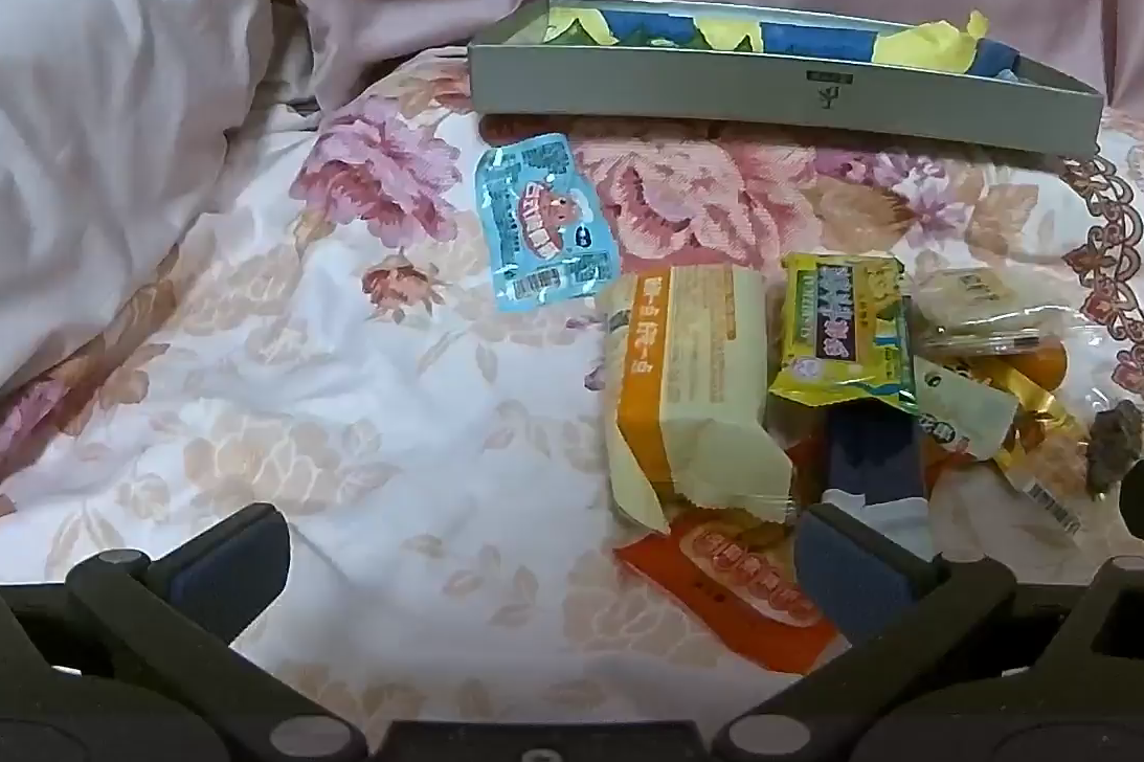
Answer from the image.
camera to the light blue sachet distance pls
40.3 cm
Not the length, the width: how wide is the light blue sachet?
6.4 cm
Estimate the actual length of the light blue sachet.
9.1 cm
